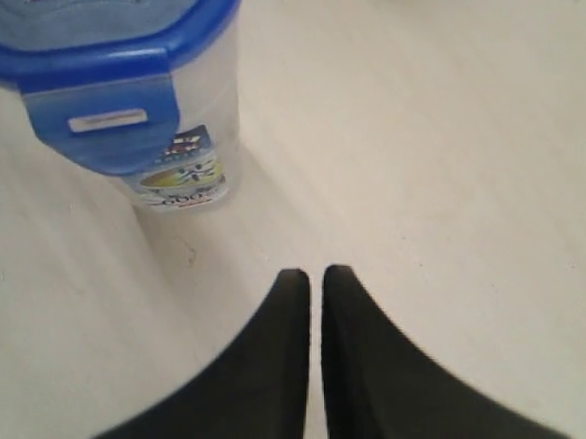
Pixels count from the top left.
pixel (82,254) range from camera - 0.285m
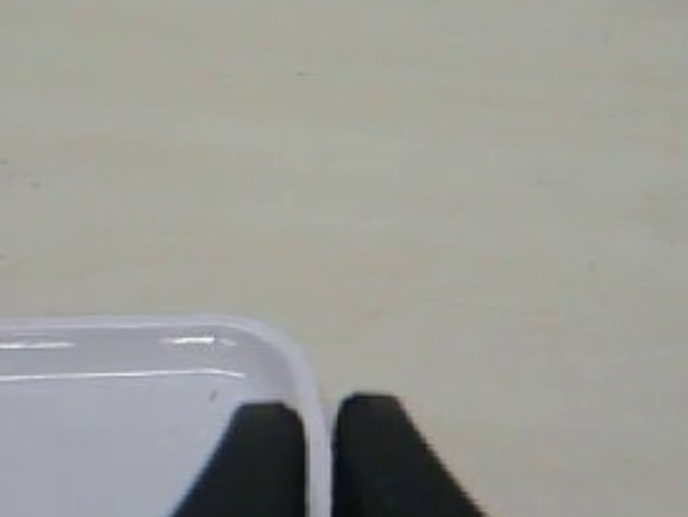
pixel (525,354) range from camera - 0.421m
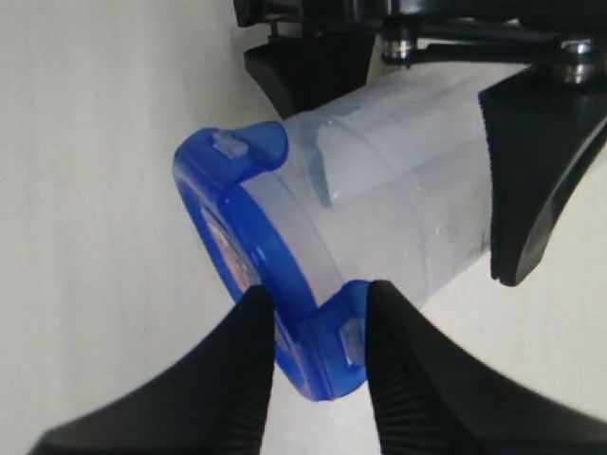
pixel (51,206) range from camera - 0.216m
